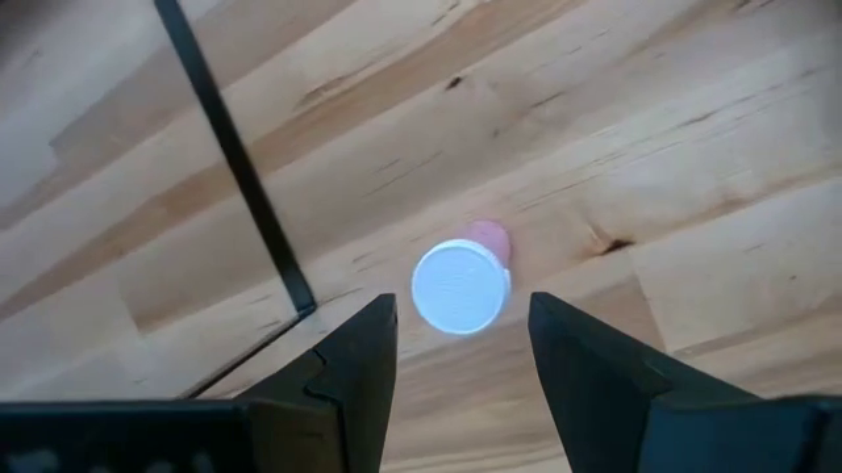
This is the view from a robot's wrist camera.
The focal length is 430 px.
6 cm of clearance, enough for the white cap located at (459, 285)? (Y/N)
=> Y.
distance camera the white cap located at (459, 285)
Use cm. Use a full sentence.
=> Looking through the camera, the white cap located at (459, 285) is about 12.1 cm away.
